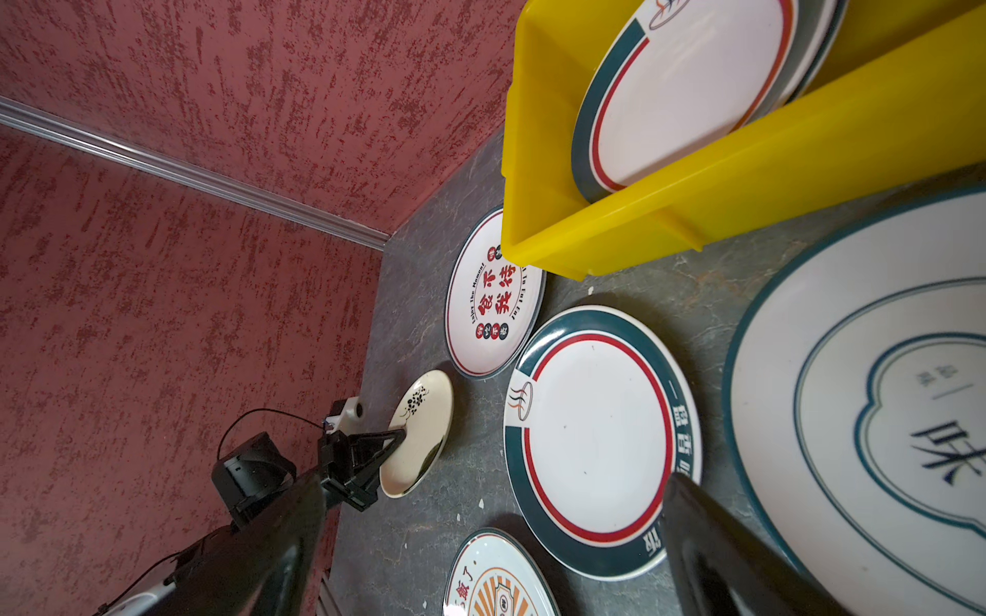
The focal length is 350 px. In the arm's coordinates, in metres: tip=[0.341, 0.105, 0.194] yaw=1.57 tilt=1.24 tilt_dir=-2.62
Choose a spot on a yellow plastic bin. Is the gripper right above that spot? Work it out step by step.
Yellow plastic bin: pixel (885, 127)
Going straight down, the gripper lands at: (739, 494)
Error right in the picture ≈ 0.105 m
Error up in the picture ≈ 0.111 m
Picture right, in the arm's axes = (cos(yaw), sin(yaw)) = (cos(1.57), sin(1.57)) = (0.001, 1.000)
Picture up, in the arm's axes = (-sin(yaw), cos(yaw)) = (-1.000, 0.001)
Move = error right * picture right + error up * picture up = 0.105 * (0.001, 1.000) + 0.111 * (-1.000, 0.001) = (-0.111, 0.105) m
New position = tip + move = (0.341, 0.105) + (-0.111, 0.105) = (0.230, 0.210) m
Length of the move = sqrt((-0.111)^2 + 0.105^2) = 0.153 m
Lined up (within 0.02 m)? 0.153 >= 0.02, so no
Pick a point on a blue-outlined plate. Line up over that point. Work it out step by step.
Blue-outlined plate: pixel (601, 420)
Going straight down, the gripper lands at: (739, 494)
Error right in the picture ≈ -0.088 m
Error up in the picture ≈ 0.049 m
Picture right, in the arm's axes = (cos(yaw), sin(yaw)) = (cos(1.57), sin(1.57)) = (0.001, 1.000)
Picture up, in the arm's axes = (-sin(yaw), cos(yaw)) = (-1.000, 0.001)
Move = error right * picture right + error up * picture up = -0.088 * (0.001, 1.000) + 0.049 * (-1.000, 0.001) = (-0.049, -0.088) m
New position = tip + move = (0.341, 0.105) + (-0.049, -0.088) = (0.292, 0.017) m
Length of the move = sqrt((-0.049)^2 + (-0.088)^2) = 0.101 m
Lined up before moving (within 0.02 m)? 0.101 >= 0.02, so no
